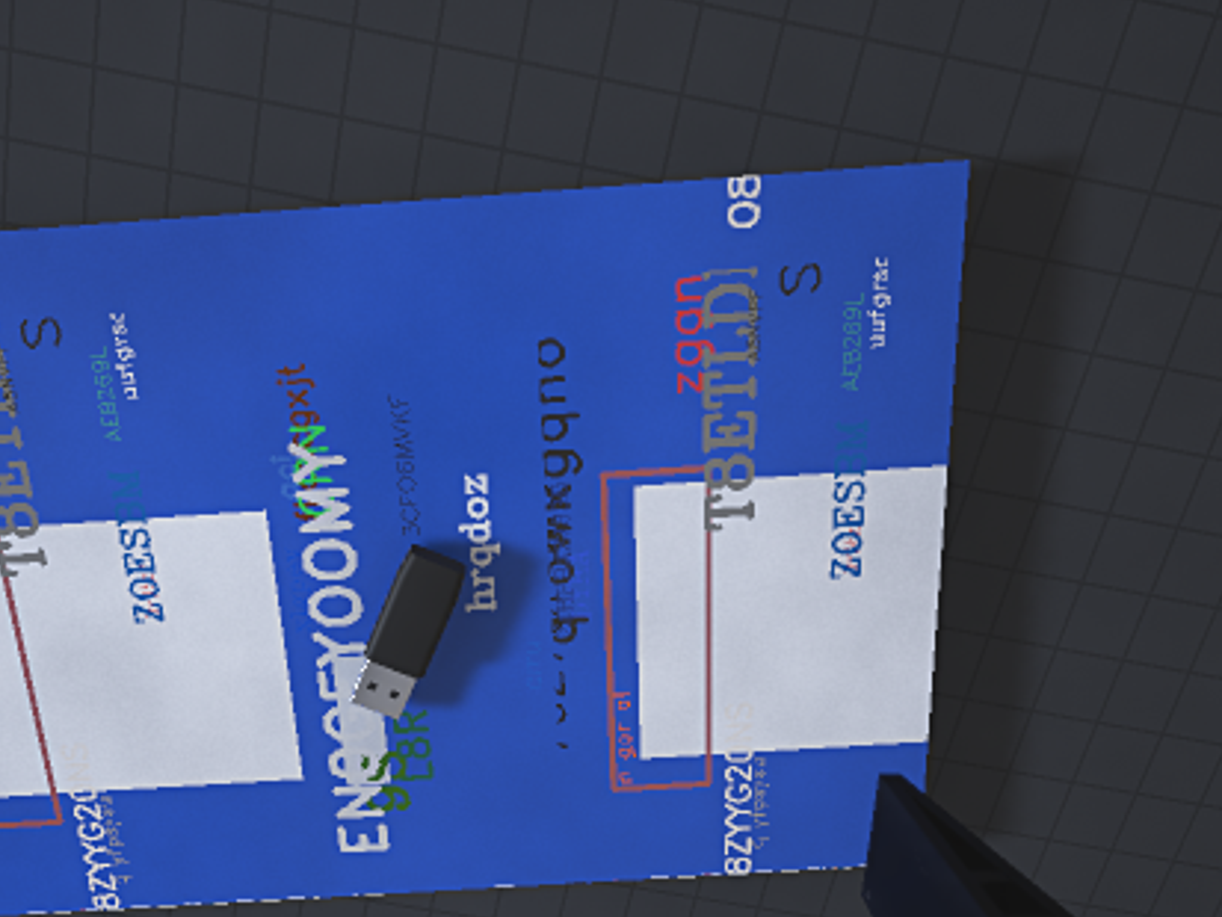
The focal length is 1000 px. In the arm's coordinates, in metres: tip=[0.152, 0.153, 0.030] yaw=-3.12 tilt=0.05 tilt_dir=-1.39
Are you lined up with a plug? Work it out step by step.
Plug: pixel (409, 628)
Spot straight below the gripper: (440, 551)
Error right in the picture ≈ -0.007 m
Error up in the picture ≈ -0.014 m
Picture right, in the arm's axes = (cos(yaw), sin(yaw)) = (cos(-3.12), sin(-3.12)) = (-1.000, -0.022)
Picture up, in the arm's axes = (-sin(yaw), cos(yaw)) = (0.022, -1.000)
Move = error right * picture right + error up * picture up = -0.007 * (-1.000, -0.022) + (-0.014) * (0.022, -1.000) = (0.007, 0.014) m
New position = tip + move = (0.152, 0.153) + (0.007, 0.014) = (0.159, 0.167) m
Length of the move = sqrt(0.007^2 + 0.014^2) = 0.016 m
Lined up (within 0.02 m)? 0.016 < 0.02, so yes
